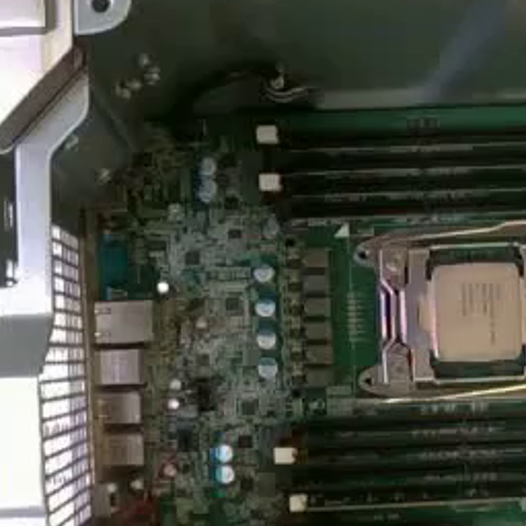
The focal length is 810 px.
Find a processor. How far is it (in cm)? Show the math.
Pixel: (479, 309)
Endpoints: (474, 264), (478, 360)
Apparent size = sqrt((478 - 474)^2 + (360 - 264)^2) = 96 px
Real size: about 4.2 cm
Depth = focal length * real size / apparent size = 810 * 4.2 / 96 = 35.4 cm
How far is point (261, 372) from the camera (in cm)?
35.2
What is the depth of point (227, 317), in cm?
35.8
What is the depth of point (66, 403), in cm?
28.6
